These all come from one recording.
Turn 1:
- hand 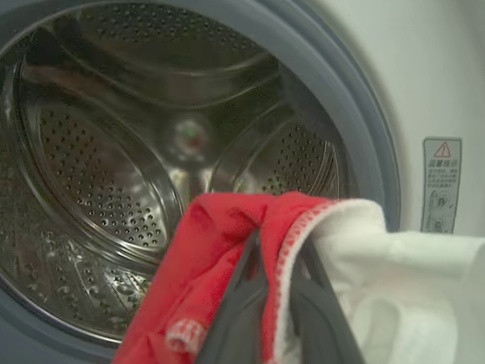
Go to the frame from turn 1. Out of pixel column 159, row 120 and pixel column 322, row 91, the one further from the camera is pixel column 159, row 120.
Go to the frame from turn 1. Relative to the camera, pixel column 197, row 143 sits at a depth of 51.0 cm.
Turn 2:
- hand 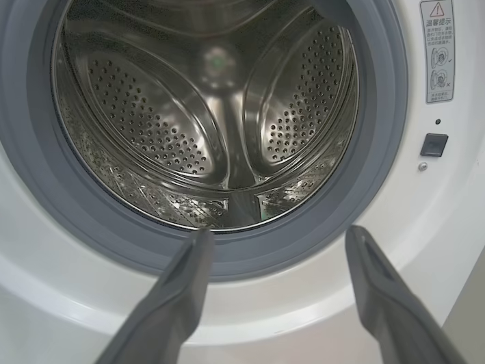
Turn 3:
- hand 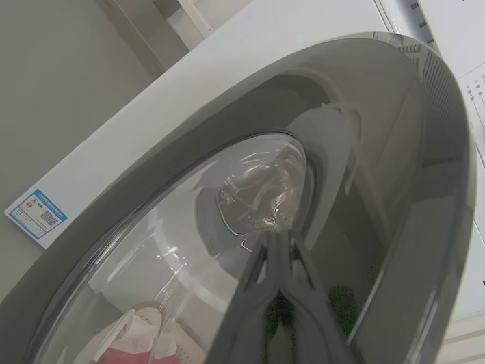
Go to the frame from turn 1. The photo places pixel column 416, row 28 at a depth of 16.9 cm.
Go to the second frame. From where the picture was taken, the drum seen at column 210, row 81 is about 57.0 cm away.
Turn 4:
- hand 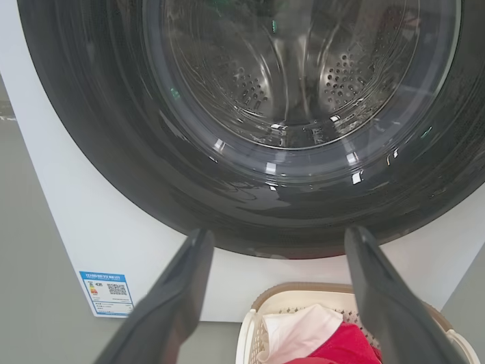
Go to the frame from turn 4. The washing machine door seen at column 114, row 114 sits 34.0 cm from the camera.
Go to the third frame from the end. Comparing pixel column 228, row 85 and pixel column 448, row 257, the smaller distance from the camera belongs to pixel column 448, row 257.
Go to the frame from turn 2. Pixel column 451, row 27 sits 24.4 cm from the camera.
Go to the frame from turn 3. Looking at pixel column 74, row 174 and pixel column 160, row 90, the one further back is pixel column 74, row 174.
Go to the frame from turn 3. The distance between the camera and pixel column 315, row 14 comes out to 35.2 cm.
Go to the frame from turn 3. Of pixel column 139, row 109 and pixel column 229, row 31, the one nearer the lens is pixel column 229, row 31.
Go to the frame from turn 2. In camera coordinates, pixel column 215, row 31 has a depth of 50.7 cm.
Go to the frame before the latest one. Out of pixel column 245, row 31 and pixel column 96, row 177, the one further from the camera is pixel column 96, row 177.
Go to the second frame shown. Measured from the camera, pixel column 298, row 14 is 46.6 cm away.
